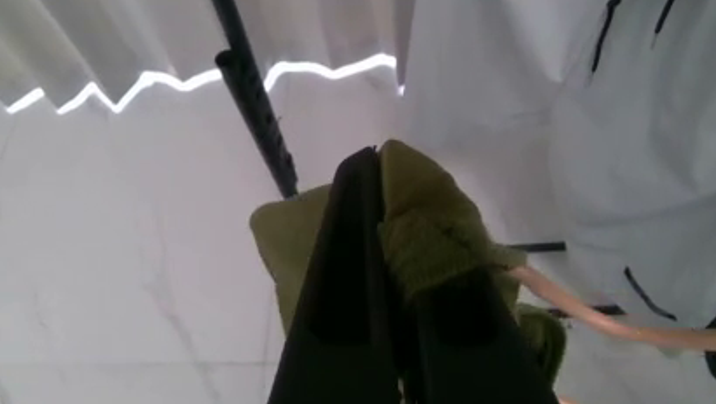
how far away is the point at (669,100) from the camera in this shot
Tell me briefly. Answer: Somewhere near 55.7 centimeters.
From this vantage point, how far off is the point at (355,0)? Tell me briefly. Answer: Somewhere near 134.5 centimeters.
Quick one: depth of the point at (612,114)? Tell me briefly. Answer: The point at (612,114) sits about 62.9 centimeters away.
